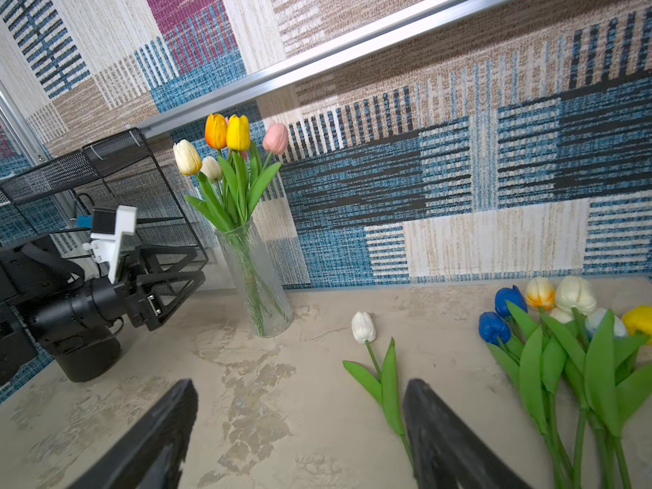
Prompt: Turning the picture a quarter turn clockwise, is the white tulip at x=362, y=327 then above or below the yellow-headed tulip at x=237, y=138?
Response: Below.

Prompt: If the white tulip at x=362, y=327 got shoved away from the yellow-headed tulip at x=237, y=138, would it move to the right from the camera's view?
Response: Yes.

